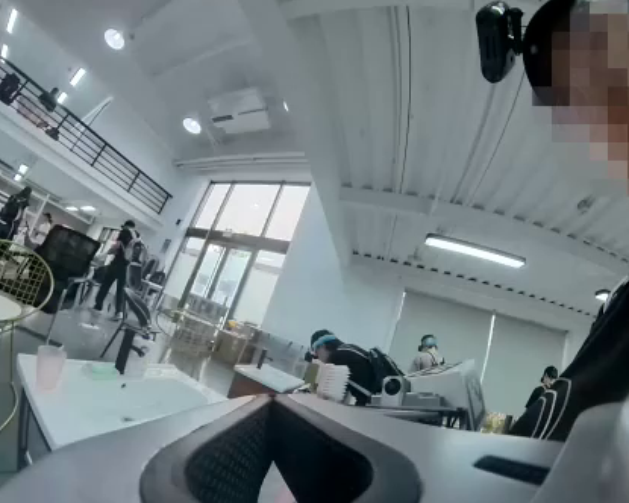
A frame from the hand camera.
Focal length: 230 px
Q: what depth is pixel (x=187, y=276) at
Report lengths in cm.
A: 517.0 cm
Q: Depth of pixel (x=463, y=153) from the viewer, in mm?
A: 1779 mm
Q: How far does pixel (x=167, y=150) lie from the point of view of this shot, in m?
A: 5.897 m
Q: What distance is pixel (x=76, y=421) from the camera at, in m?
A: 0.275 m
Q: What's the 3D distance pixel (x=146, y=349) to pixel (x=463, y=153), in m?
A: 2.487 m
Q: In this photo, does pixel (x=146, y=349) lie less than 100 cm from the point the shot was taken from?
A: Yes
